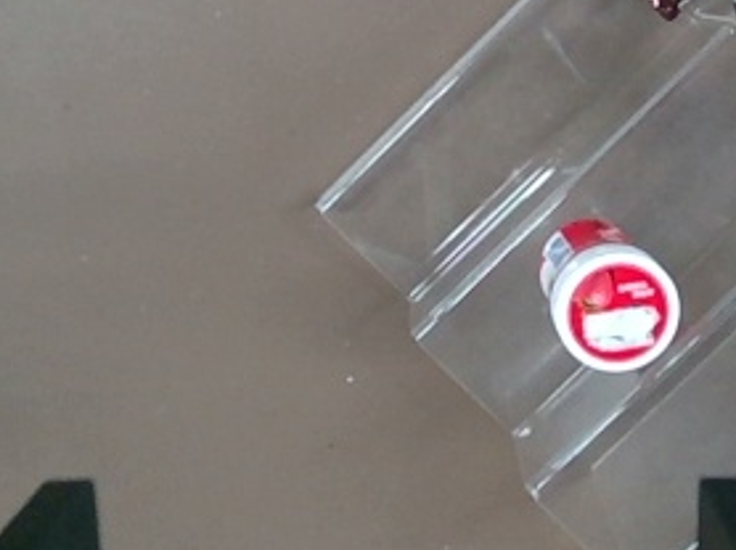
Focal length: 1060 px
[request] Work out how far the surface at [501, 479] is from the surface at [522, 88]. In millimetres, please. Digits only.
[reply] 234
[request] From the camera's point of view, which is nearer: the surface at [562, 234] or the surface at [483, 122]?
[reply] surface at [562, 234]
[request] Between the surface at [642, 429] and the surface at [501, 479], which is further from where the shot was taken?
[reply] surface at [501, 479]
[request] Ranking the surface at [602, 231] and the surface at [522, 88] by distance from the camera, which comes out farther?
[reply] surface at [522, 88]
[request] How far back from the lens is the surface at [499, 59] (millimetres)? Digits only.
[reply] 579
